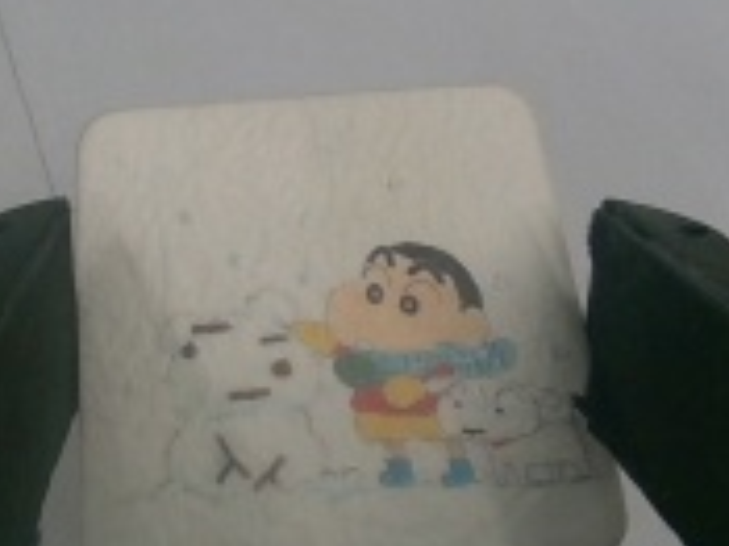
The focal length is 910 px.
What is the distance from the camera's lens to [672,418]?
7.9 cm

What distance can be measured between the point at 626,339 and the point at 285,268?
32 millimetres

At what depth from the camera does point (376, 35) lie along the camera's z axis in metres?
0.210

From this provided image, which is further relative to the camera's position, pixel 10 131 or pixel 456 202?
pixel 10 131

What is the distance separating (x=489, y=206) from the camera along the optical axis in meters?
0.094

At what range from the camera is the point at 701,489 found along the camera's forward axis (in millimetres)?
76

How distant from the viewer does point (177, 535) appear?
0.080 m

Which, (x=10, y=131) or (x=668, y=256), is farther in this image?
(x=10, y=131)

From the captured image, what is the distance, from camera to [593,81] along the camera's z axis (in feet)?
0.696

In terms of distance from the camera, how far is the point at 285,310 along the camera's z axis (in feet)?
0.286

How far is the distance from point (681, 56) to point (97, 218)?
17.1 cm

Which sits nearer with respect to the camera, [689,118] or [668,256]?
[668,256]

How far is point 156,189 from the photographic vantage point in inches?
3.55

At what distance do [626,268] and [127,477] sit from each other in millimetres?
49

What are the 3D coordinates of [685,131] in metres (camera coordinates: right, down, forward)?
(0.070, -0.032, 0.209)

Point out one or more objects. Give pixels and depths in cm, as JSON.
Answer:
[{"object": "cartoon card", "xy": [339, 343], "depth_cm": 8.7}]

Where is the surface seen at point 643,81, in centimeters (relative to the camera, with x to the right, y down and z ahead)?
(6.3, -4.4, 21.4)
